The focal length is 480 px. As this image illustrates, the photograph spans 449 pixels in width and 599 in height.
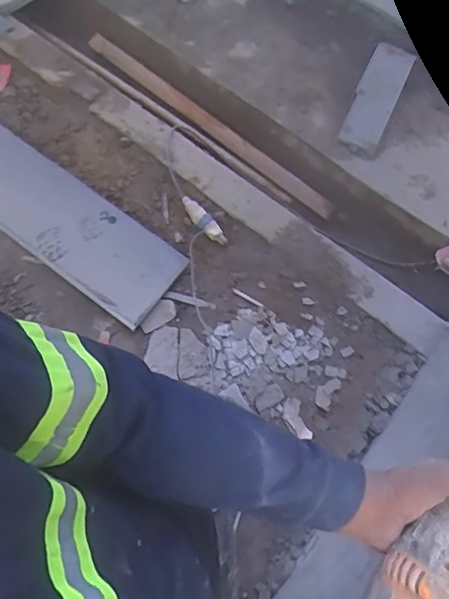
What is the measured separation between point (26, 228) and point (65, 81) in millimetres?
516

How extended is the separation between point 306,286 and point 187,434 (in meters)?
1.136

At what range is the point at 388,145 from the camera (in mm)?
1583

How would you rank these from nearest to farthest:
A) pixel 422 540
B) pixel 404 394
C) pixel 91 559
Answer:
pixel 91 559 → pixel 422 540 → pixel 404 394

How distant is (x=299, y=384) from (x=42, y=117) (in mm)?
1303

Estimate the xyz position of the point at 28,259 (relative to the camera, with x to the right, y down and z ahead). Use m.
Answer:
(-0.599, -0.122, 1.464)

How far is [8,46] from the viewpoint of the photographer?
162.5cm

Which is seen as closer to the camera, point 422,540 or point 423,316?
point 422,540

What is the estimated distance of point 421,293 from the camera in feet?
5.646

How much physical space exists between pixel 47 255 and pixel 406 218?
1.178m

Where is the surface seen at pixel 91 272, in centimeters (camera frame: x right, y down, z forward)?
(-39.9, -8.1, 143.9)

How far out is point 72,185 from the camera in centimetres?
158.0

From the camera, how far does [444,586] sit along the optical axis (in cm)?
37.4

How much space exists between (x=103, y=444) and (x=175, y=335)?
43.35 inches

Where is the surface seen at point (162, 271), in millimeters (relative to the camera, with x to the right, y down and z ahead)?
(-186, -83, 1448)

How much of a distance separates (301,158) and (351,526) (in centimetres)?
159.2

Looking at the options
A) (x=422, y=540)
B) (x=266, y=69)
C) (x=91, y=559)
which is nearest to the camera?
(x=91, y=559)

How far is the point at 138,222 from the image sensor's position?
1541 mm

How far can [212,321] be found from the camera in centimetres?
144.1

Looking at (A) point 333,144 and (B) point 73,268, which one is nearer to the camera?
(B) point 73,268

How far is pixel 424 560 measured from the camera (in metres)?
0.382

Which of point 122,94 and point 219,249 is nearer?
point 219,249

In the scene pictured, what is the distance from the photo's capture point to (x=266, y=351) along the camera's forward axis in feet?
4.557
